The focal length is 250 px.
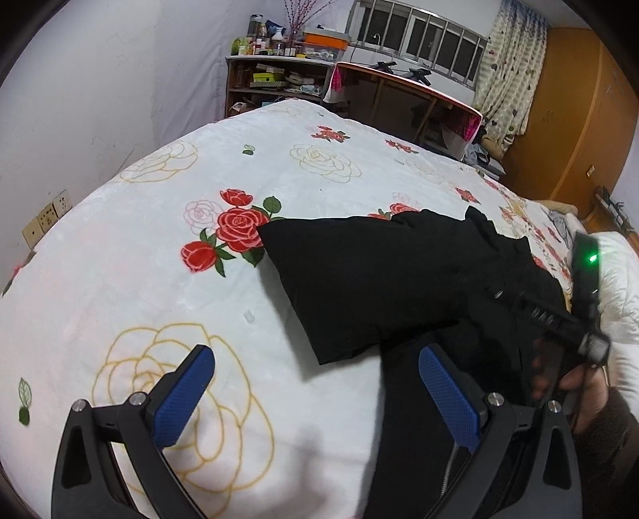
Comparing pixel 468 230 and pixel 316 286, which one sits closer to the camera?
pixel 316 286

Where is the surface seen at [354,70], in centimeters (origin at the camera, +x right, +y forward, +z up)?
(18.8, 89.2, 101.0)

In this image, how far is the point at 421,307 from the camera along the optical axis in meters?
0.26

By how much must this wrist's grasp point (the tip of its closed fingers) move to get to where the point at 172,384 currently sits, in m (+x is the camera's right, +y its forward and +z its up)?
(-0.054, -0.056, -0.007)

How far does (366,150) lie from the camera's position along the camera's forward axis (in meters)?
0.70

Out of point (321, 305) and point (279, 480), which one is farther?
point (321, 305)

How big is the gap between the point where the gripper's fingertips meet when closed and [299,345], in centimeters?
12.3

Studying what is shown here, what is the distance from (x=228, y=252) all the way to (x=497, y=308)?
1.250 ft

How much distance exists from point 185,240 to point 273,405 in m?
0.23

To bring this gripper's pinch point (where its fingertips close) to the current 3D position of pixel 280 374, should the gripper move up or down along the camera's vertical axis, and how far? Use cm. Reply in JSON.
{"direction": "down", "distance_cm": 6.2}

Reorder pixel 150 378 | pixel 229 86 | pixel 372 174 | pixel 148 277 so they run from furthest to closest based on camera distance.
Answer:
pixel 229 86 → pixel 372 174 → pixel 148 277 → pixel 150 378

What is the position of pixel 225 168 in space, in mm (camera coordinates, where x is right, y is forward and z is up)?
(-167, 404, 198)

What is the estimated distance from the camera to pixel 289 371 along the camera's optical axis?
0.23 m

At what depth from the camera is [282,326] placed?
25.6cm

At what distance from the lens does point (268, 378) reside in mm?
217

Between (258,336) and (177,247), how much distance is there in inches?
6.09

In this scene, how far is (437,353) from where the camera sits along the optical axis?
3.82 inches

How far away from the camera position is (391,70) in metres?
1.16

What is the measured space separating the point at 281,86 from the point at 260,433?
1774 millimetres

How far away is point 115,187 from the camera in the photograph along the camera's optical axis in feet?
0.91

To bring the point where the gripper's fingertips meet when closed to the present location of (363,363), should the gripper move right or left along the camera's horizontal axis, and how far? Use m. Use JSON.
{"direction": "right", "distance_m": 0.050}

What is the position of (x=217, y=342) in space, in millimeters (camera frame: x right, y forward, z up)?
(-99, 225, -68)

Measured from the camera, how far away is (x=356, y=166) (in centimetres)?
58.6

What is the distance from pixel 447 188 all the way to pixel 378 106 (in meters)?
0.97

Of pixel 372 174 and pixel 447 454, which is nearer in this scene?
pixel 447 454

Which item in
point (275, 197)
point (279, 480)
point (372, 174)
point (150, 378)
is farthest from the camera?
point (372, 174)

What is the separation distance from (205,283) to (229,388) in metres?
0.12
